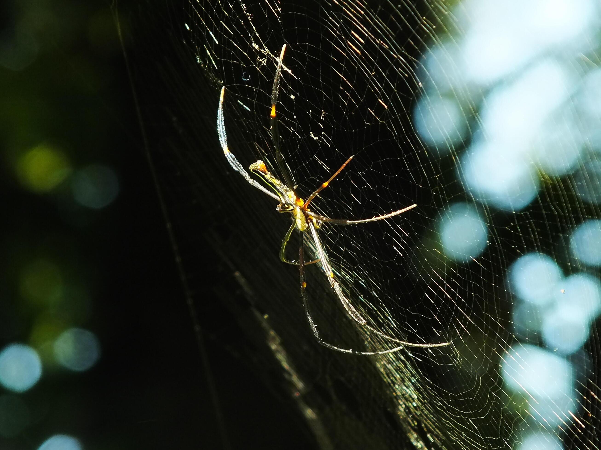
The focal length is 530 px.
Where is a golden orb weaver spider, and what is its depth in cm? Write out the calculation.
Position in the image: (306, 221)
Opposite edges: (224, 87), (380, 353)
Apparent span = √((380 − 224)² + (353 − 87)²) = 308 px
Physical span ≈ 10.0 cm
Depth = focal length × physical span ÷ apparent span = 530 × 10.0 ÷ 308 = 17.2 cm
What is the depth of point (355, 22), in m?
0.128
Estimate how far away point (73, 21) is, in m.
0.233
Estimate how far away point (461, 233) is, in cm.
16.0
